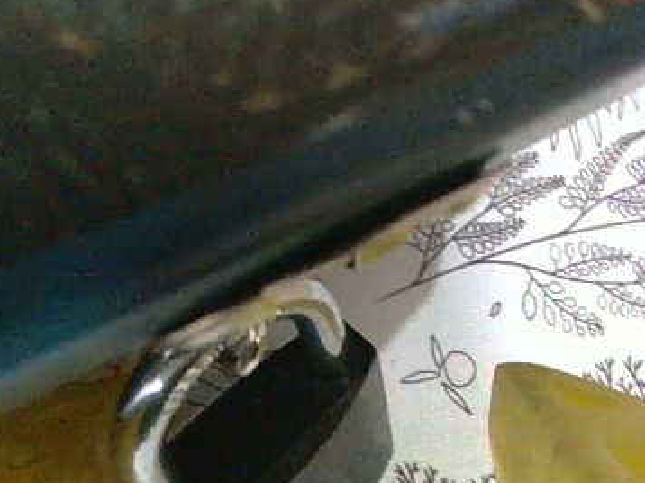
How far into the scene is the small black padlock at pixel [260, 453], counting from the camera? Roughly is fine. Say it as you would aloud.
Seventy-eight millimetres
how far left or right do the fingers have to go to be in line with the small black padlock at pixel [260, 453]
Roughly is fine. Say it as you would aloud.
Seven millimetres to the left
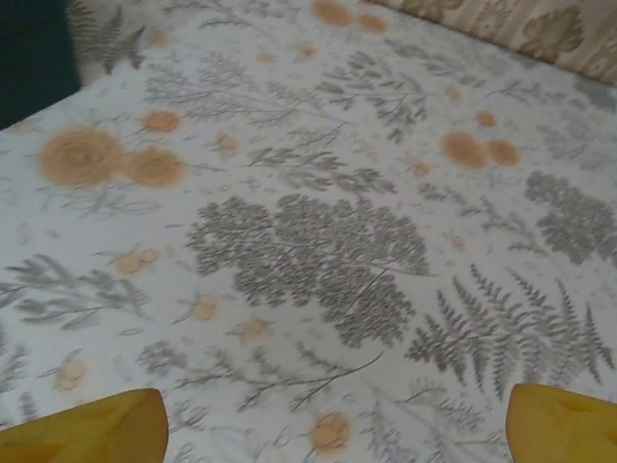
How far into the scene is the tin at pixel [12, 43], counting from the camera? Roughly is fine. Say it as you would aloud.
Two hundred thirty-three millimetres
how far left or right do the fingers have to go to be in line with the tin at pixel [12, 43]
Roughly is fine. Say it as you would aloud.
One hundred sixty-seven millimetres to the left
